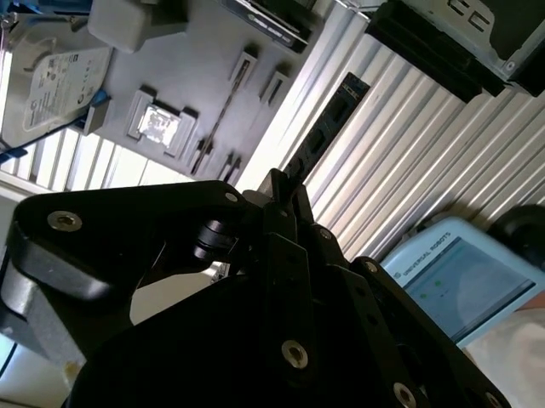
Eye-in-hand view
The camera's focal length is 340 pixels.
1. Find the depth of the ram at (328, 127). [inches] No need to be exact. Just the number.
5
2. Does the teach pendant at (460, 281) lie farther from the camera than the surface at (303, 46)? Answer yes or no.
Yes.
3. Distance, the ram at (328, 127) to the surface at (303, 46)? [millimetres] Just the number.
172
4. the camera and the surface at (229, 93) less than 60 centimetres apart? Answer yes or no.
Yes.
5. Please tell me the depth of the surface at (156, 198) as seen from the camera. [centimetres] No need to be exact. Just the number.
9
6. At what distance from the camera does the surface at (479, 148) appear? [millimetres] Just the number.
392
